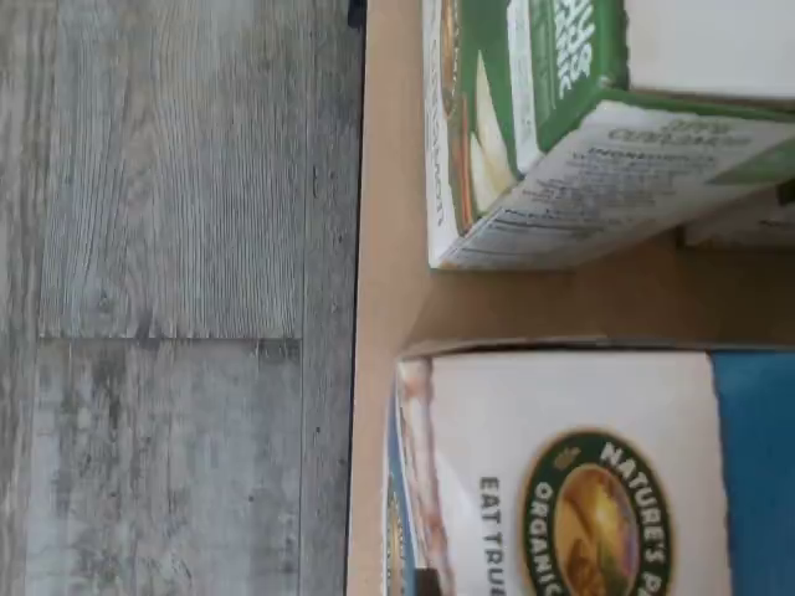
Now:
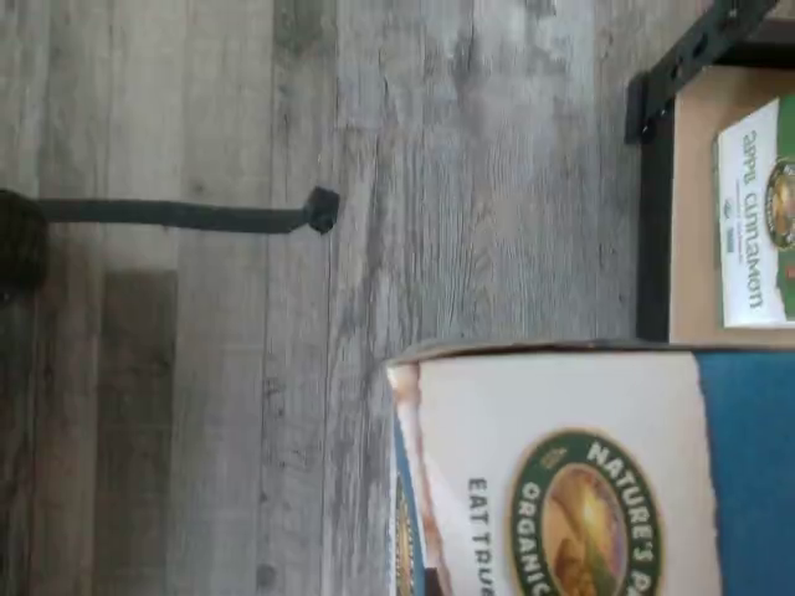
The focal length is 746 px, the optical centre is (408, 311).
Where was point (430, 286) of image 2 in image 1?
[58, 221]
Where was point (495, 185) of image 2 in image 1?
[160, 77]
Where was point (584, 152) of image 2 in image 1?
[292, 34]
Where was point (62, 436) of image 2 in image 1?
out of view
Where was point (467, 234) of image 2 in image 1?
[117, 146]
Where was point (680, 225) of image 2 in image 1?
[372, 114]
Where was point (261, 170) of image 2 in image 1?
out of view
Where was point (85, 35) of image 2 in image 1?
out of view
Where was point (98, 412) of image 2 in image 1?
out of view
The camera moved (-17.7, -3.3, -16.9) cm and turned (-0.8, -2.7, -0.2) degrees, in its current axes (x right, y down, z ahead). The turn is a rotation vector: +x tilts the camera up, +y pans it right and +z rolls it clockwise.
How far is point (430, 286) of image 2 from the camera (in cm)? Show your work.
Same point in image 1: (58, 221)
Lens distortion: small
Without the rotation = (58, 221) rotated by (0.8, 2.7, 0.2) degrees = (100, 211)
Disparity in x = 100 - 430 = -330 px
Pixels from centre = 100 - 408 = -308 px
Depth = (focal length × move right - pixels from centre × move ahead) / disparity = (746 × (-17.7) - (-308) × (-16.9)) / (-330) = (-13204.2 - 5205.2) / (-330) = -18409.4 / (-330) = 55.8 cm
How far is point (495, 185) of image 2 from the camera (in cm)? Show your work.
Same point in image 1: (160, 77)
Lens distortion: small
Without the rotation = (160, 77) rotated by (0.8, 2.7, 0.2) degrees = (198, 68)
Disparity in x = 198 - 495 = -297 px
Pixels from centre = 198 - 408 = -210 px
Depth = (focal length × move right - pixels from centre × move ahead) / disparity = (746 × (-17.7) - (-210) × (-16.9)) / (-297) = (-13204.2 - 3549) / (-297) = -16753.2 / (-297) = 56.4 cm
